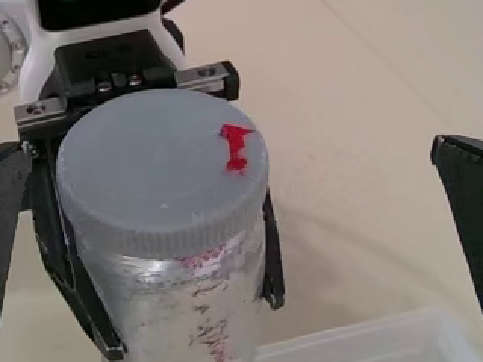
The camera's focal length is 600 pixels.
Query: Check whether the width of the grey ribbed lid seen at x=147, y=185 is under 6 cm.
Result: Yep.
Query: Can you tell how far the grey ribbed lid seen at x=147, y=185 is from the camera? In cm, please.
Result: 11.8
